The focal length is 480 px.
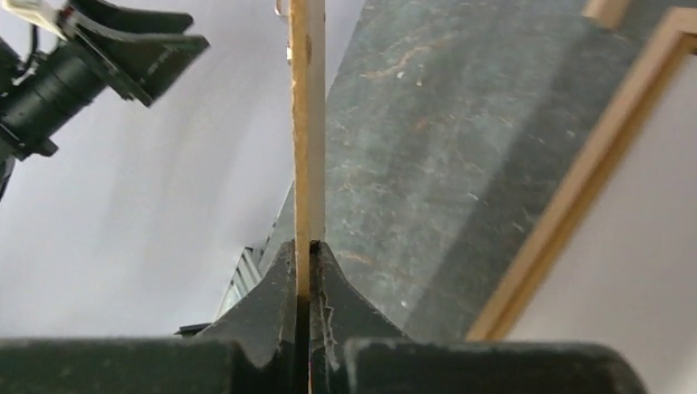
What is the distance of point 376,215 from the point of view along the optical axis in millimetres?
582

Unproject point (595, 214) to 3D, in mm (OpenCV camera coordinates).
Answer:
(174, 13, 355)

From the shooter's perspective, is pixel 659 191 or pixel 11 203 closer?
pixel 659 191

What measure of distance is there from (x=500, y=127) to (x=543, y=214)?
100 mm

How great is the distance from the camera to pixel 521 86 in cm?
44.6

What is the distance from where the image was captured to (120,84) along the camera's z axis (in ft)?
1.419

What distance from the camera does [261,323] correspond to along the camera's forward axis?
8.3 cm

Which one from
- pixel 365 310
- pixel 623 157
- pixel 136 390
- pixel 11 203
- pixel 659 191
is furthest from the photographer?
pixel 11 203

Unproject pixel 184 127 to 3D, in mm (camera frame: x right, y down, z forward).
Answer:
(-275, -116, 791)

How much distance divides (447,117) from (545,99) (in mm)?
118

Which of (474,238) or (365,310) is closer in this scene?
(365,310)

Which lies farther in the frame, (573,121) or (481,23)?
(481,23)

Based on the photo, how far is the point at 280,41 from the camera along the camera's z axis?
803 millimetres

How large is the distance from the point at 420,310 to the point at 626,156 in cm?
22.6

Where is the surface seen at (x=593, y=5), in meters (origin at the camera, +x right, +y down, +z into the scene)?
(0.183, -0.144, 0.375)

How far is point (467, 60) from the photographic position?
515 mm

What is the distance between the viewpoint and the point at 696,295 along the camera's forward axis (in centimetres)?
29.3

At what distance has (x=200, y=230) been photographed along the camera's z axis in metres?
0.870

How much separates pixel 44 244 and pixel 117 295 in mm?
156

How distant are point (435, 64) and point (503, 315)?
30.2cm

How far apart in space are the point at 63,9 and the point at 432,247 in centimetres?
42.2

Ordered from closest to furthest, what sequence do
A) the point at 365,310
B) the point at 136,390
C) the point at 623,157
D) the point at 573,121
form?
the point at 136,390 → the point at 365,310 → the point at 623,157 → the point at 573,121

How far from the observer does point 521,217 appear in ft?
1.343
